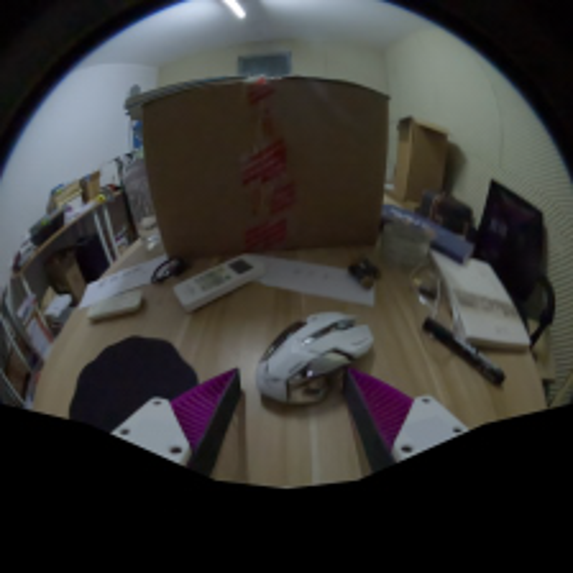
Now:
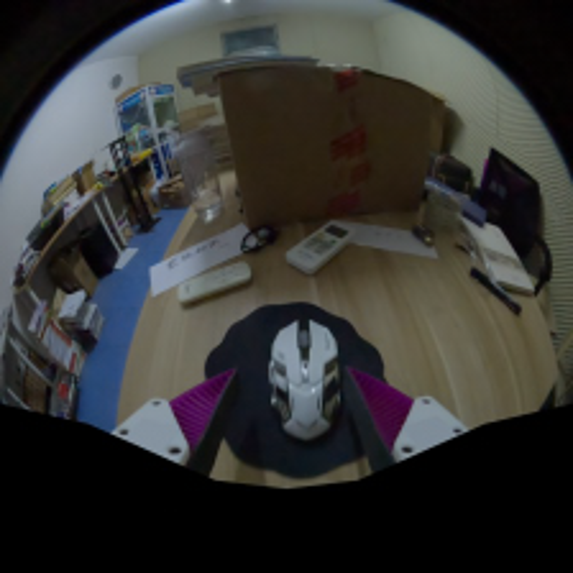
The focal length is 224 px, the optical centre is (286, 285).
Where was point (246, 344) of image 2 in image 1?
[108, 366]
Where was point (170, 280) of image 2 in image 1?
[94, 297]
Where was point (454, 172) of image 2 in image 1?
[452, 213]
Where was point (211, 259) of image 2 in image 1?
[126, 284]
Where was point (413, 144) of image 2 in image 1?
[357, 159]
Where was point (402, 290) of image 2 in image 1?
hidden
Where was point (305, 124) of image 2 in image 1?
[213, 145]
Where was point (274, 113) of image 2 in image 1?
[183, 138]
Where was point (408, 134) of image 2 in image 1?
[348, 146]
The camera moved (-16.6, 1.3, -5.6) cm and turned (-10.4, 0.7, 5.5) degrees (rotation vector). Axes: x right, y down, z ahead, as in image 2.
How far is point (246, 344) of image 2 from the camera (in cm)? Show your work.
Match in image 1: (108, 366)
Lens distortion: too large to triangulate
Depth ≈ 26.3 cm
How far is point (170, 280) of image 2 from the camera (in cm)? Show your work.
Match in image 1: (94, 297)
Lens distortion: too large to triangulate
Depth ≈ 35.8 cm
